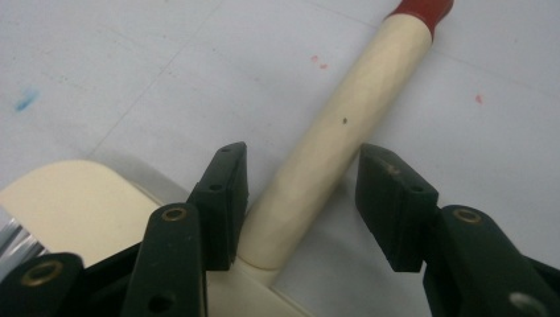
What's the distance to pixel <349, 190> from the camera position? 4.6 inches
Along the viewing direction, how far away is pixel <410, 275>? 4.1 inches
Find which of pixel <89, 16> and pixel <410, 291> lies farther from the camera. pixel <89, 16>
In this picture, how far from the camera is pixel <416, 296>? 4.0 inches
